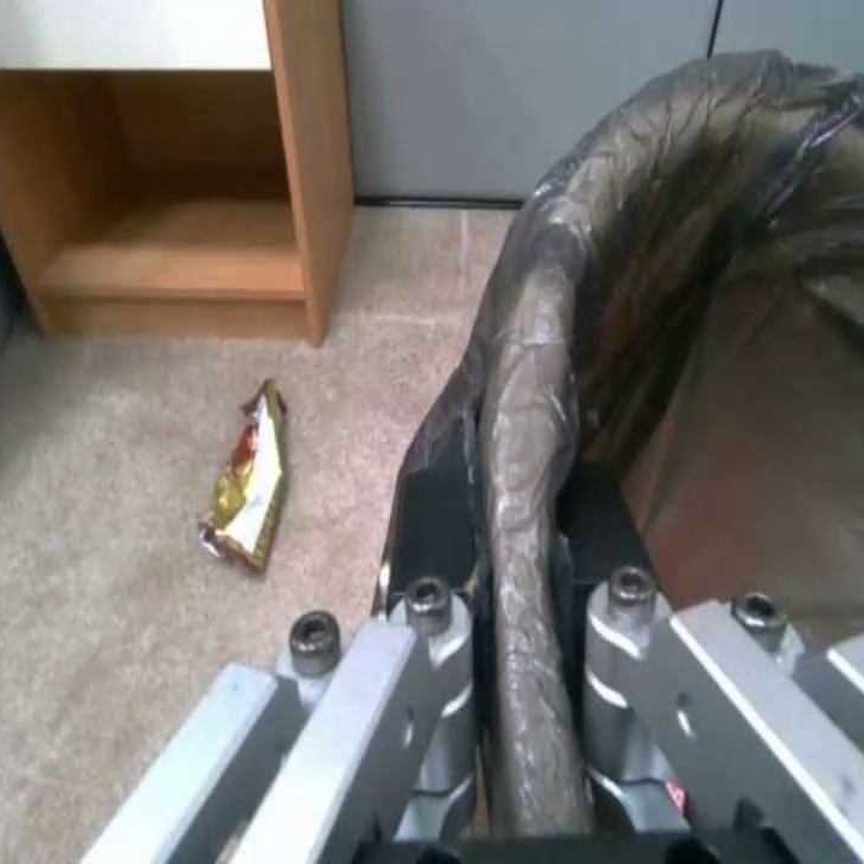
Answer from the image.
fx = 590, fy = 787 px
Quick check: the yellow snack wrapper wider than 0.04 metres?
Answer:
yes
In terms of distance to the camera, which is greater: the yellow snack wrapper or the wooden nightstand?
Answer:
the wooden nightstand
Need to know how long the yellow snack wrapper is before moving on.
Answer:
I'd guess 0.188 metres.
